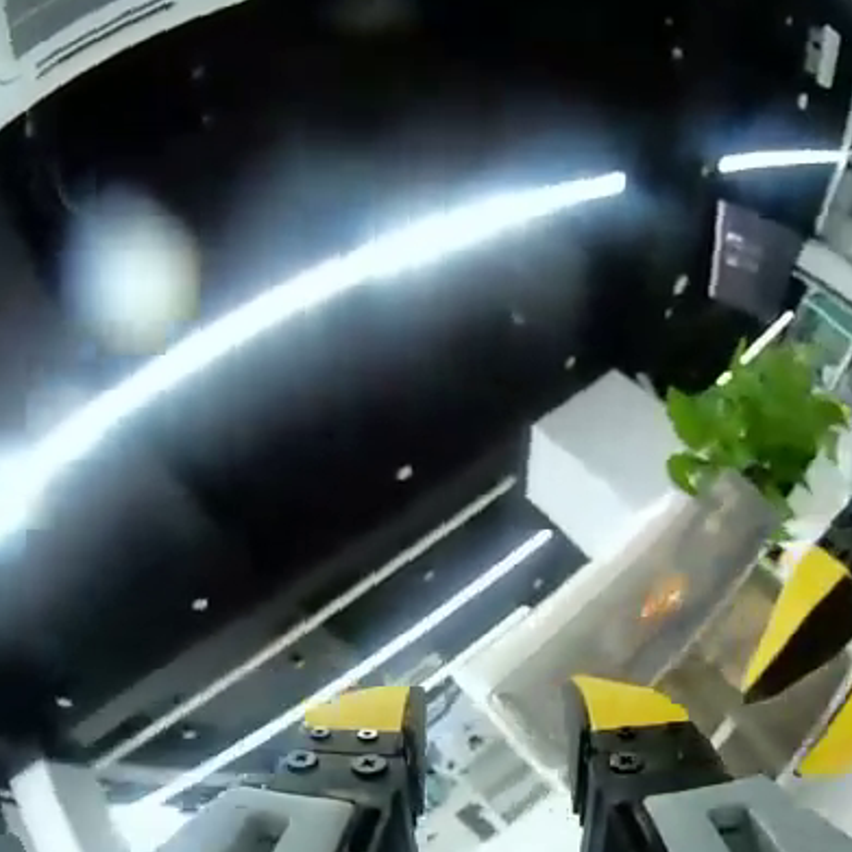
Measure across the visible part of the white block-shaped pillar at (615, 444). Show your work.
True size ≈ 136.2 cm
Opposite edges: (549, 518), (656, 399)
Size in pixels = sqrt((656 - 549)^2 + (518 - 399)^2) = 160 px
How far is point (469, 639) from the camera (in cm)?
523.1
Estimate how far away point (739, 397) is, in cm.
55.8
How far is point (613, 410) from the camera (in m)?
3.657
